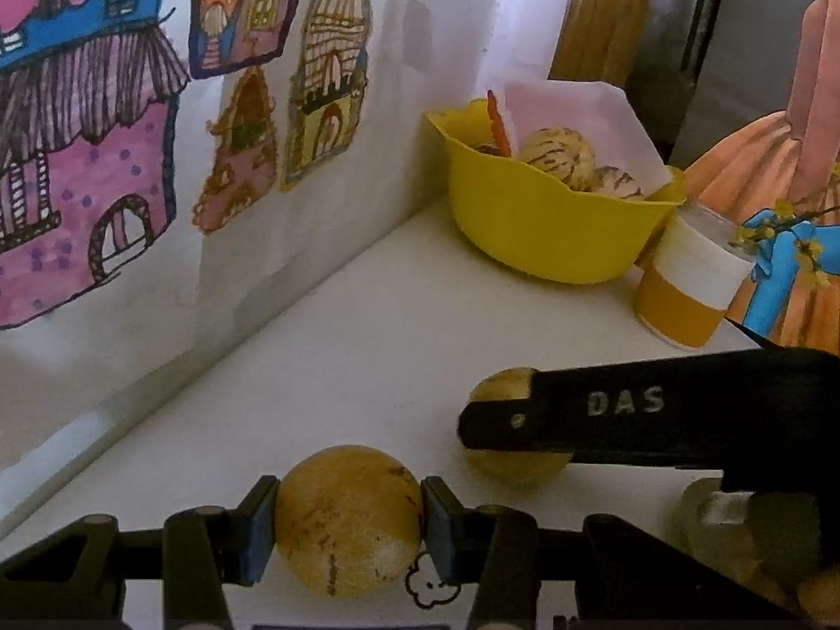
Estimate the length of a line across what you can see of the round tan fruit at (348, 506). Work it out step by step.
Actual span: about 4.1 cm
Edges: (348, 445), (348, 596)
Span in pixels = 596 - 445 = 151 px
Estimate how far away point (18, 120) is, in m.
0.089
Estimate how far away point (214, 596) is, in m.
0.070
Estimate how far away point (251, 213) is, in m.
0.190
